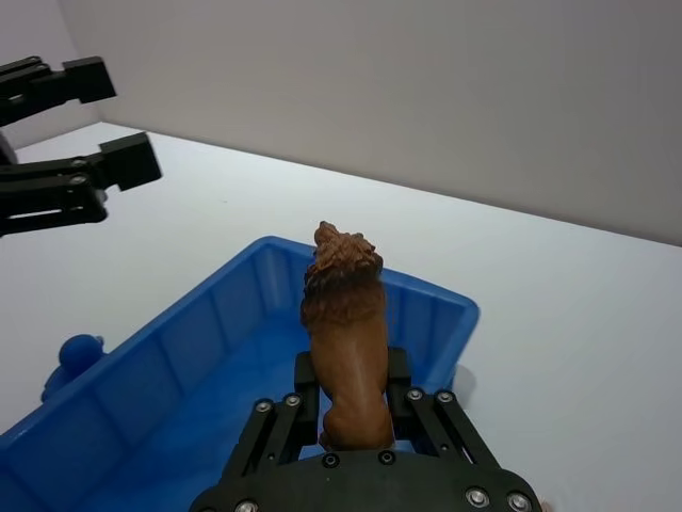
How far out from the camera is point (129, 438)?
0.871ft

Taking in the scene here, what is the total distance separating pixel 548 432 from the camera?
0.275m

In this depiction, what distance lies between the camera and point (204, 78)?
631 millimetres

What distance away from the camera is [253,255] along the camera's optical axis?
12.81 inches

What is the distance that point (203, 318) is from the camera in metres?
0.296

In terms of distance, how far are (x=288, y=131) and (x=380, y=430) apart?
1.736 ft

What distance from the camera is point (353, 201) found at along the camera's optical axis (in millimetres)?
521

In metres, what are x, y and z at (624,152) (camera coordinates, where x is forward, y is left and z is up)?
(0.408, -0.281, 0.103)

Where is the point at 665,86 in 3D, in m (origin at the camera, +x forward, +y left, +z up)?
(0.367, -0.287, 0.149)

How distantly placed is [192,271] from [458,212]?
11.93 inches

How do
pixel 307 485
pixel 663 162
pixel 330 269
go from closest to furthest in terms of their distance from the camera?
pixel 307 485 < pixel 330 269 < pixel 663 162

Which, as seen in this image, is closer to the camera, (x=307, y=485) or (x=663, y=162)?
(x=307, y=485)

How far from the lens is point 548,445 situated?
0.267m

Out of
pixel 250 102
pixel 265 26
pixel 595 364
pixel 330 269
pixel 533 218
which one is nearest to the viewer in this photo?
pixel 330 269

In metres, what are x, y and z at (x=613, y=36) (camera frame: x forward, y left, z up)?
(0.367, -0.241, 0.194)

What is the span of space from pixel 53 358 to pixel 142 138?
0.277 metres

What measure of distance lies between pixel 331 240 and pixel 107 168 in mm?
92

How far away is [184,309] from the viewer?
28.0 cm

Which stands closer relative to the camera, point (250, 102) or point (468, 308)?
point (468, 308)

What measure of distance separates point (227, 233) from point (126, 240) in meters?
0.117

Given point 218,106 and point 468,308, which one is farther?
point 218,106

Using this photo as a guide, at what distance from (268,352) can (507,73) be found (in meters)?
0.359

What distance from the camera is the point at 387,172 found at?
56.0cm
